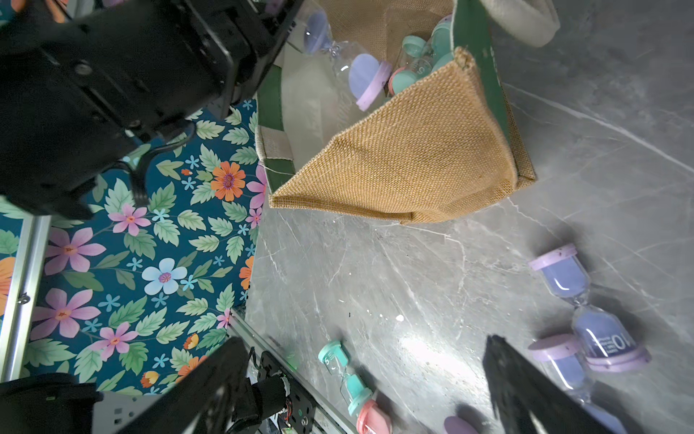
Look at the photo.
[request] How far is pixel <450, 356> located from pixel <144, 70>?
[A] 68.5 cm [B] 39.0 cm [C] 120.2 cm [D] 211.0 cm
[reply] [B]
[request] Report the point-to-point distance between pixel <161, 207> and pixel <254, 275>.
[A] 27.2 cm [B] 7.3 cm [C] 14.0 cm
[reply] [A]
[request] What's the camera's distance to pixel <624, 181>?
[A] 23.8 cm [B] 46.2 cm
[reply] [A]
